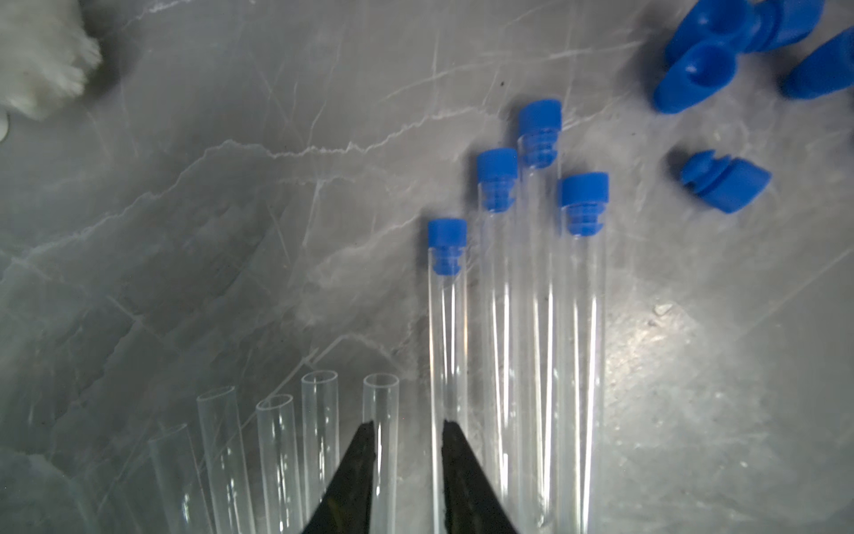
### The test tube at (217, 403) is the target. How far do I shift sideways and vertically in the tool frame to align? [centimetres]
Move 9.8 centimetres left and 3.3 centimetres down.

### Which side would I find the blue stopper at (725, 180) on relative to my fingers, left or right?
I'm going with right.

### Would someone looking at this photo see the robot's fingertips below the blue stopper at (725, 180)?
Yes.

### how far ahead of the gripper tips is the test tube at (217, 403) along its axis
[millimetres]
The test tube at (217, 403) is 40 millimetres ahead.

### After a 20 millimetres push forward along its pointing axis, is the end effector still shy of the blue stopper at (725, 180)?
Yes

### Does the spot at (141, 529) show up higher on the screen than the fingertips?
No.

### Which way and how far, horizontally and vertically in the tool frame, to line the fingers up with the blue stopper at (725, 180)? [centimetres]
Go 10.4 centimetres right and 6.7 centimetres up.

